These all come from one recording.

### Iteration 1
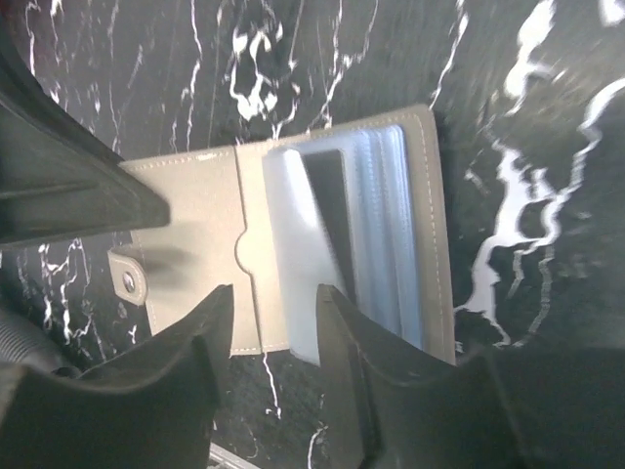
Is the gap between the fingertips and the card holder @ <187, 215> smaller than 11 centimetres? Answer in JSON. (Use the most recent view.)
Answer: {"value": true}

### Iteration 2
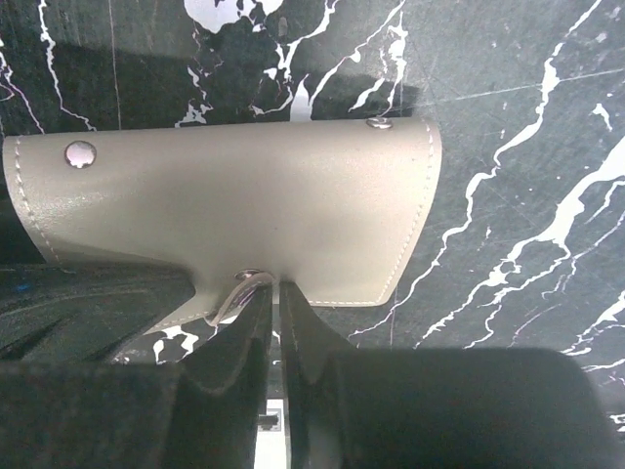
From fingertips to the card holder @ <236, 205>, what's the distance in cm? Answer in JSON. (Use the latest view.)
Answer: {"value_cm": 4.8}
